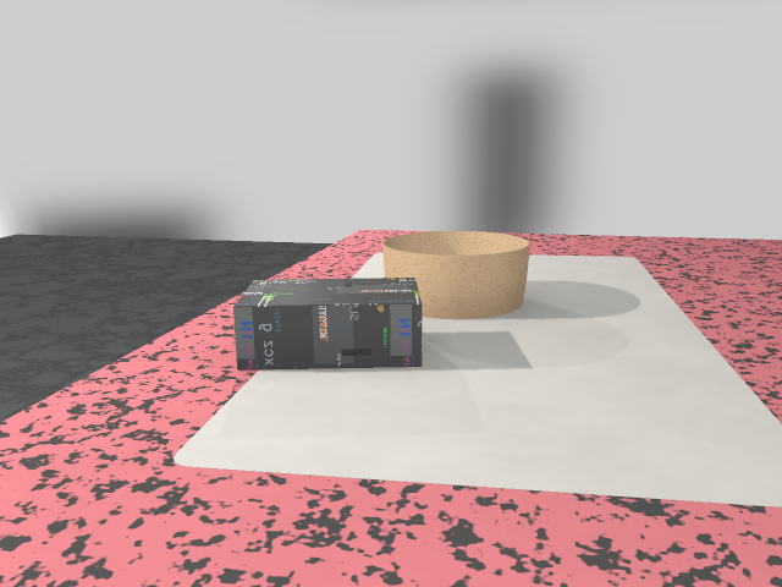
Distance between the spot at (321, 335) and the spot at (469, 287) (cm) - 18 cm
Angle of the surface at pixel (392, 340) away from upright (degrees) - 0°
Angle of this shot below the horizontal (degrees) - 14°
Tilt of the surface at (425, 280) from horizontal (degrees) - 86°
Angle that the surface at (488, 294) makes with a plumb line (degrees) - 6°
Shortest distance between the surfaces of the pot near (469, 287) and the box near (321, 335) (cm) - 4 cm
